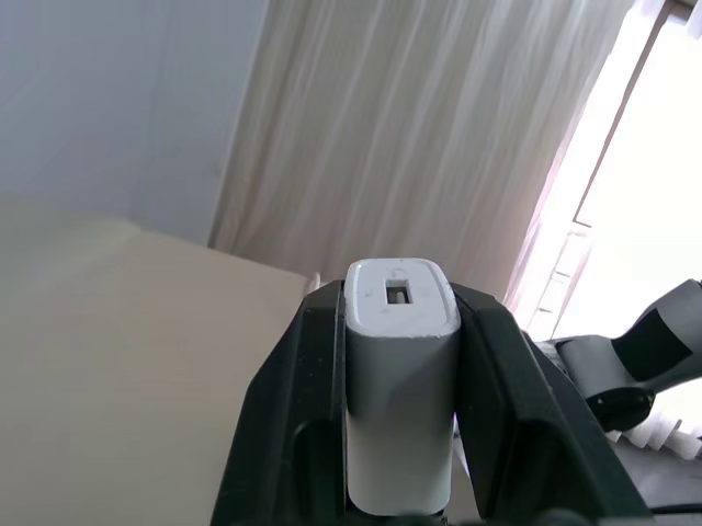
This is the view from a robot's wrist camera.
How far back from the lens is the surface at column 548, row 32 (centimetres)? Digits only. 124.8
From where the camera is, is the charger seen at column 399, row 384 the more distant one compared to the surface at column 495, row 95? No.
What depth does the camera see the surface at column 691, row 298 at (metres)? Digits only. 0.306
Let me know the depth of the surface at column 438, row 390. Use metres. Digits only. 0.082
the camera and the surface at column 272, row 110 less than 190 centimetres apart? Yes.
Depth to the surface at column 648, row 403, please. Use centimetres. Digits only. 30.7
